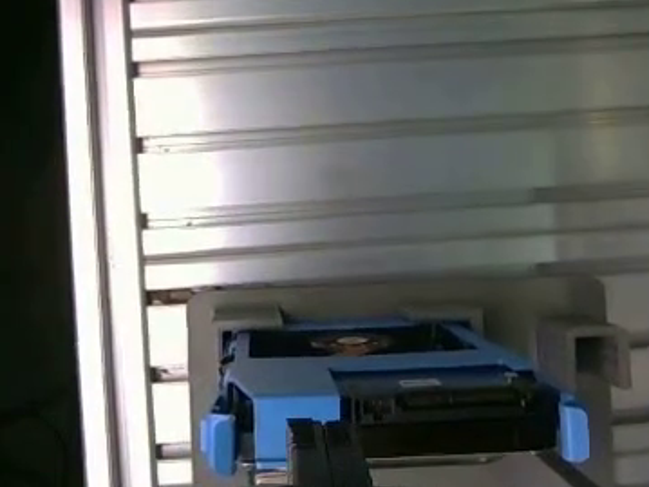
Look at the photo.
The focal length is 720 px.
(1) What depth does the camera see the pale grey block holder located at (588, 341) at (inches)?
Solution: Roughly 14.3 in.
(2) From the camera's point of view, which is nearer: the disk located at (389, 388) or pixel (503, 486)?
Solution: That would be the disk located at (389, 388).
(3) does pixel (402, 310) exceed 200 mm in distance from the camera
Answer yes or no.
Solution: yes
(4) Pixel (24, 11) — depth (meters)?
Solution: Approximately 1.134 m.
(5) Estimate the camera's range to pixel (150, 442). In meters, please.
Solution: It's about 0.373 m away.
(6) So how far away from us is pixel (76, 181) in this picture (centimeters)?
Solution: Depth: 36.1 cm.
